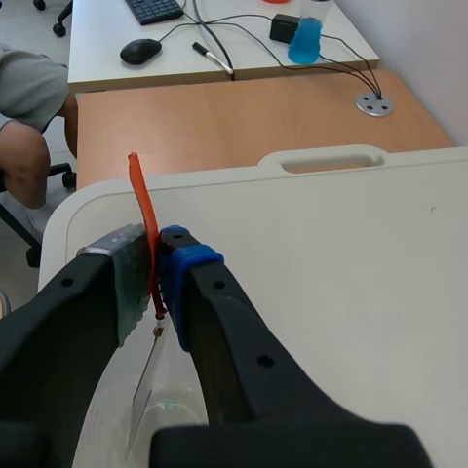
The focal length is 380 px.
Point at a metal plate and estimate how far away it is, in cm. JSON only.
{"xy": [377, 107], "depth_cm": 75.3}
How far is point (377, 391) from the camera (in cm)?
24.8
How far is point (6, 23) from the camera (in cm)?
226.4
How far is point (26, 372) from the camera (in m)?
0.068
